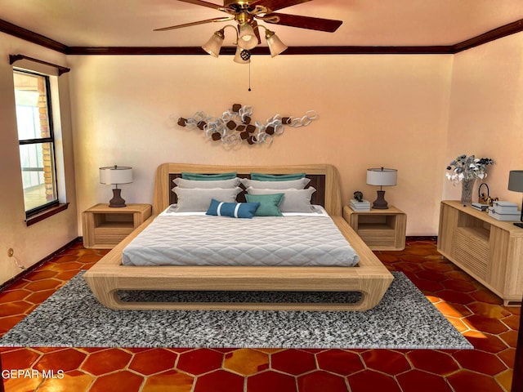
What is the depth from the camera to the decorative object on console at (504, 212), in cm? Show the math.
Opposite edges: (487, 210), (520, 212)
Real size across the view ~ 29.0 cm
Apparent size = sqrt((520 - 487)**2 + (212 - 210)**2) = 33 px
Focal length ~ 430 px
Depth = focal length * real size / apparent size = 430 * 29.0 / 33 = 377.9 cm
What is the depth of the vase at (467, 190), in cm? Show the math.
Opposite edges: (468, 178), (464, 206)
Real size across the view ~ 29.0 cm
Apparent size = sqrt((468 - 464)**2 + (206 - 178)**2) = 28 px
Depth = focal length * real size / apparent size = 430 * 29.0 / 28 = 445.4 cm
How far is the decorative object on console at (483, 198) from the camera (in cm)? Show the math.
Opposite edges: (487, 183), (476, 209)
Real size across the view ~ 28.7 cm
Apparent size = sqrt((487 - 476)**2 + (209 - 183)**2) = 28 px
Depth = focal length * real size / apparent size = 430 * 28.7 / 28 = 440.8 cm
